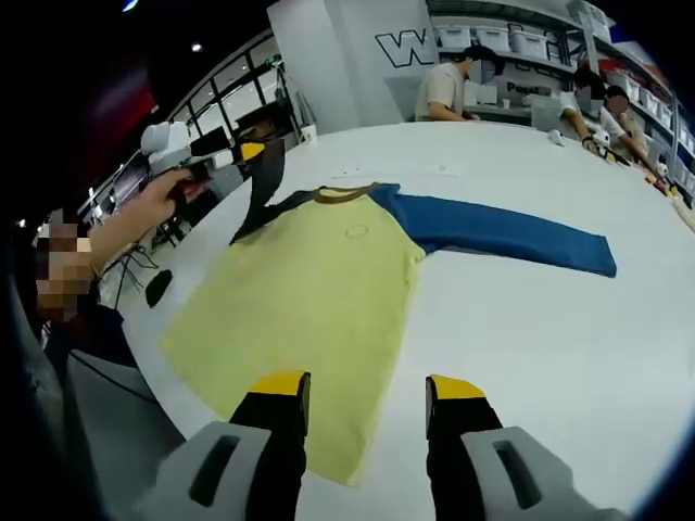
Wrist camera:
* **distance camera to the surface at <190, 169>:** 0.275 m
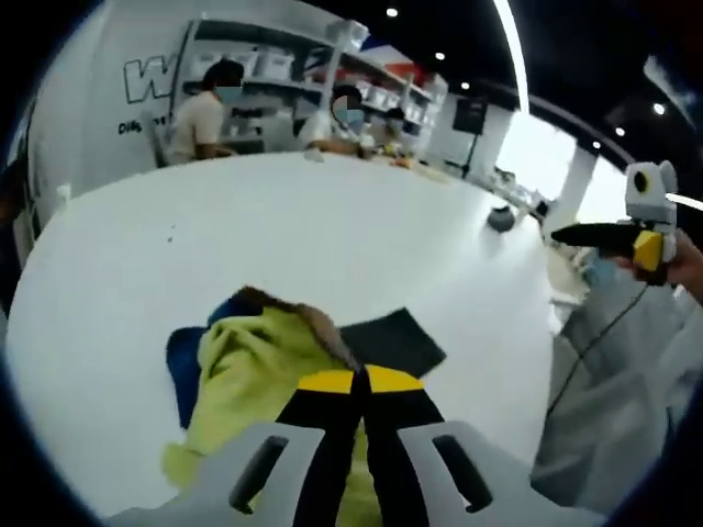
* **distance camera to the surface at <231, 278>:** 0.278 m
